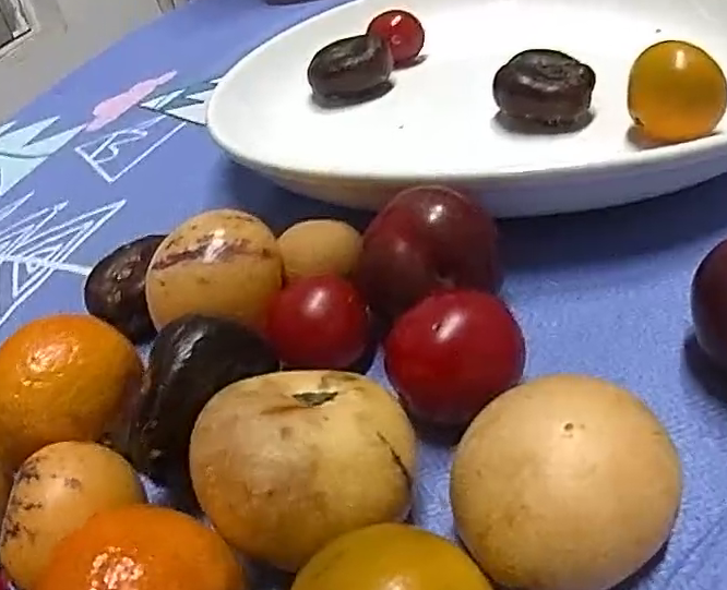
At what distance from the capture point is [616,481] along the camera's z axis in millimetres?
107

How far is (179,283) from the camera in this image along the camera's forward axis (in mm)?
178

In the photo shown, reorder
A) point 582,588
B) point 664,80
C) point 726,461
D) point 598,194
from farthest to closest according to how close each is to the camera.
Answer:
point 664,80 > point 598,194 > point 726,461 > point 582,588

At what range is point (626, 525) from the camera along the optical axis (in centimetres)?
10.5

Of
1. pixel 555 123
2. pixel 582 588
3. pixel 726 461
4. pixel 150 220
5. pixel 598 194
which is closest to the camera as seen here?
pixel 582 588

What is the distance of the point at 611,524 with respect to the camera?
10.5 centimetres

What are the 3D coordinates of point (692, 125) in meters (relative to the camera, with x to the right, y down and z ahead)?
(0.114, -0.065, 0.213)

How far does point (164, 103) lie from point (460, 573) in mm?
407

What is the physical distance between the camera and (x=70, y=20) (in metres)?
1.392

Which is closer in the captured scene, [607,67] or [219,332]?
[219,332]

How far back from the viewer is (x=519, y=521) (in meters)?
0.107

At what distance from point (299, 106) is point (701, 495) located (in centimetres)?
26.0

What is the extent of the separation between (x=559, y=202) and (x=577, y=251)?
0.021m

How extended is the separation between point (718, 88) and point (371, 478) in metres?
0.187

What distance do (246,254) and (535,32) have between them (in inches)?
9.86

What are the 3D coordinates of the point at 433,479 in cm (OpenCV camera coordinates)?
(1.6, 4.2, 14.8)

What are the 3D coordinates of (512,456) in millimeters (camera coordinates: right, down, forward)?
(26, 28, 114)

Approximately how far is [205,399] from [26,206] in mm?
289

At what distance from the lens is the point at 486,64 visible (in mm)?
323

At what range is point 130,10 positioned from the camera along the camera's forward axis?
4.958 ft

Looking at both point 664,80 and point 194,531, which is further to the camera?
point 664,80

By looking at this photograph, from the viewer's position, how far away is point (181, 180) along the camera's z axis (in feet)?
1.043

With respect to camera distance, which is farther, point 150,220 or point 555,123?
point 150,220
